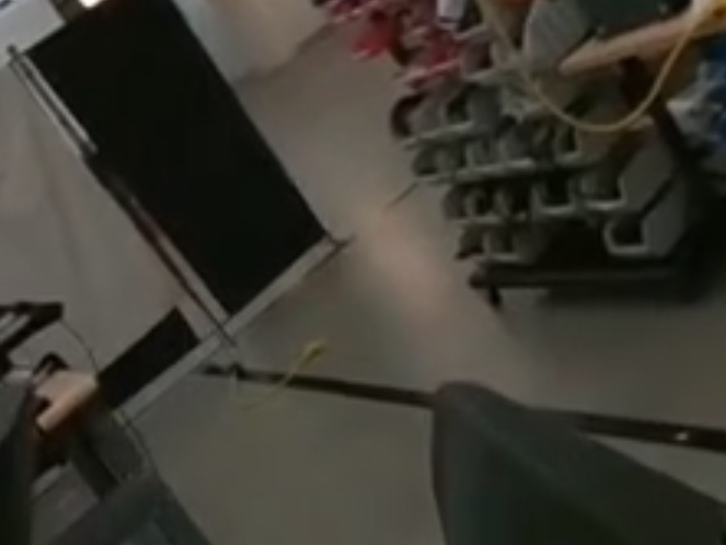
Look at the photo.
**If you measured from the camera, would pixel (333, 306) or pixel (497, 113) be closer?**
pixel (497, 113)

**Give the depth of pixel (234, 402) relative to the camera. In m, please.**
4.55 meters

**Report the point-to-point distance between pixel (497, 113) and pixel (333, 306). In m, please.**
1.84 meters

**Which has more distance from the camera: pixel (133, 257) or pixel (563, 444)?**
pixel (133, 257)

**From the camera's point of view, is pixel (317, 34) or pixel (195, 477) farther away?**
pixel (317, 34)

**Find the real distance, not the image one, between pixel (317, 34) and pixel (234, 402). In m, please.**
2.08 meters

